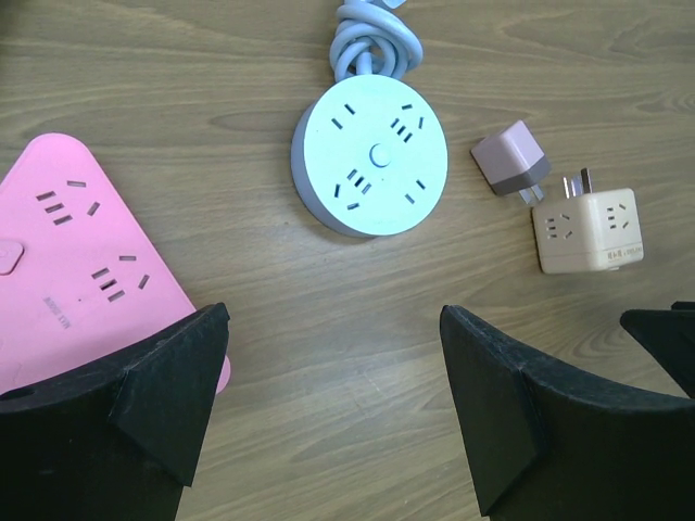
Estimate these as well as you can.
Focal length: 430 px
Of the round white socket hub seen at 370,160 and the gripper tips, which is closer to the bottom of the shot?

The gripper tips are nearer the bottom of the shot than the round white socket hub seen at 370,160.

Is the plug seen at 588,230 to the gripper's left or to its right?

The answer is right.

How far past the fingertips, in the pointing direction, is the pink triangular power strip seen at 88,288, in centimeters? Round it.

3 centimeters in the pointing direction.

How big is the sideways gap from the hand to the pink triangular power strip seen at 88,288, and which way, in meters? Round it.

Just about 0.11 meters left.

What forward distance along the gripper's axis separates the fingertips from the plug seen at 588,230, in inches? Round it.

Estimated 5 inches.

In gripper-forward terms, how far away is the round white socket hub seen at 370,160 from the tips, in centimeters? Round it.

Approximately 13 centimeters.

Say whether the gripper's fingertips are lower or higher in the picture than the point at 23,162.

In the picture, the gripper's fingertips appear lower than the point at 23,162.

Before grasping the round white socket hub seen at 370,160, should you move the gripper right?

Yes

